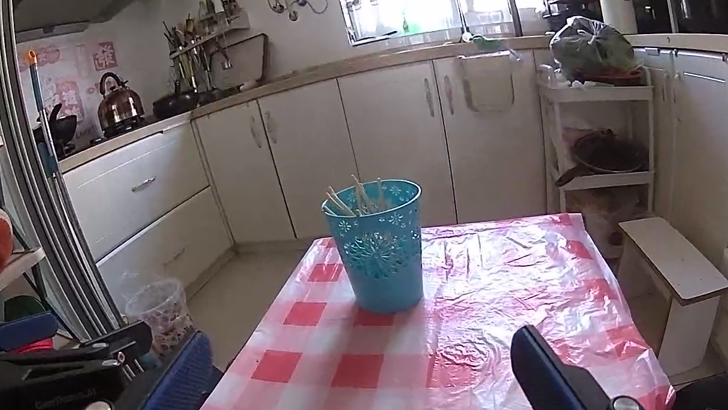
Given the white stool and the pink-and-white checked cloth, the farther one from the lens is the white stool.
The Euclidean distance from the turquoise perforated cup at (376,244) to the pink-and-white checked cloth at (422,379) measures 172 millimeters.
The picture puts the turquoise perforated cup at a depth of 457 millimeters.
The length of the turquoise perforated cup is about 192 millimeters.
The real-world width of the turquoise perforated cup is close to 112 millimeters.
